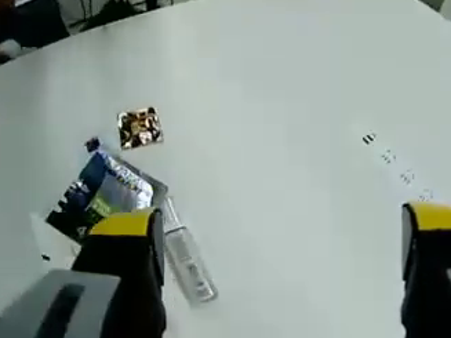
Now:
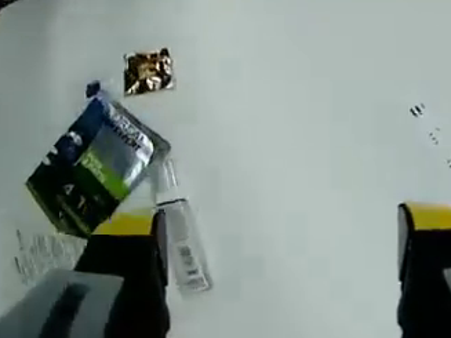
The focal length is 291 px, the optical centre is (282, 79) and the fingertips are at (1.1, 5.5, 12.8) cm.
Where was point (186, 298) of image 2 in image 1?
[194, 306]
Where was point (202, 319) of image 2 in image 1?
[210, 325]
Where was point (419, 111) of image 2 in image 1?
[371, 138]
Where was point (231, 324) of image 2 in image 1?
[235, 327]
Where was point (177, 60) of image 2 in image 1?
[161, 116]
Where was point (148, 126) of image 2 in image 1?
[146, 173]
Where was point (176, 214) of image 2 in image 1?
[179, 241]
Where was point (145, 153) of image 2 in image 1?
[146, 195]
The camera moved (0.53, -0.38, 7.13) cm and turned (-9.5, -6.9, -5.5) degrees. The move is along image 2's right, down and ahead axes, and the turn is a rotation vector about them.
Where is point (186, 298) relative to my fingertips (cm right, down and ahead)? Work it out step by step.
Same point in image 1: (194, 306)
Lens distortion: too large to triangulate
Depth ≈ 19.2 cm
Right of the camera ≈ -8.4 cm
Down from the camera ≈ 19.4 cm
Offset = (right, down, depth) − fingertips = (-8.4, 19.4, 19.2) − (1.1, 5.5, 12.8) = (-9.5, 13.9, 6.4) cm
Between the fingers? no
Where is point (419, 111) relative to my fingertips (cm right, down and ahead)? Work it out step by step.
Same point in image 1: (371, 138)
Lens distortion: too large to triangulate
Depth ≈ 33.8 cm
Right of the camera ≈ 17.5 cm
Down from the camera ≈ 4.0 cm
Offset = (right, down, depth) − fingertips = (17.5, 4.0, 33.8) − (1.1, 5.5, 12.8) = (16.4, -1.5, 21.0) cm
Between the fingers? no
